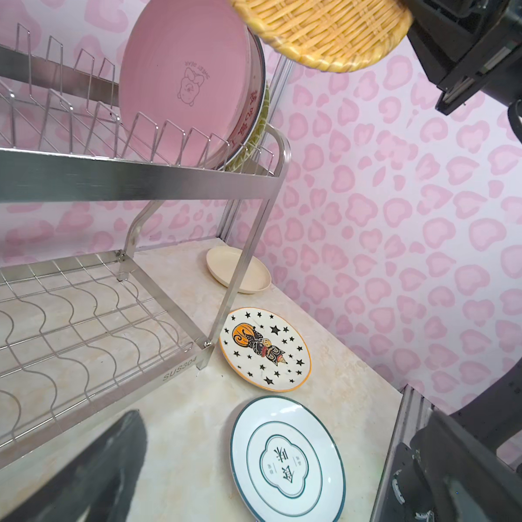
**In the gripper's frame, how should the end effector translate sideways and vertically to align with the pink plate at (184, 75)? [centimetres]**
left 11.3 / up 11.8

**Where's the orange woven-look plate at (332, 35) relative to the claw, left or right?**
right

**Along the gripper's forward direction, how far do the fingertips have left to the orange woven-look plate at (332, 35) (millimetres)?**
172

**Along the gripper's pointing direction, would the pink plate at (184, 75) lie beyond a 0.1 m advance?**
yes

